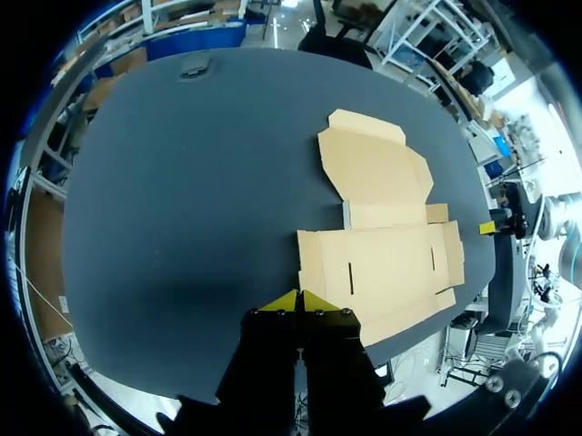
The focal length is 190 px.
> For this image, determine the depth of the point at x=159, y=206.
20.1 centimeters
> How far off is the point at x=232, y=311 from whoever took this picture?
20.2 centimeters
> Can you tell if the point at x=192, y=212 is closer to the camera than the point at x=395, y=99?
yes
> Is the point at x=201, y=246 farther from the camera than the point at x=447, y=302, or is it the other way around?
the point at x=447, y=302
> depth of the point at x=400, y=237
28.7 centimeters
> Please estimate how far the point at x=159, y=206 lies from the point at x=395, y=99.
57.8 centimeters
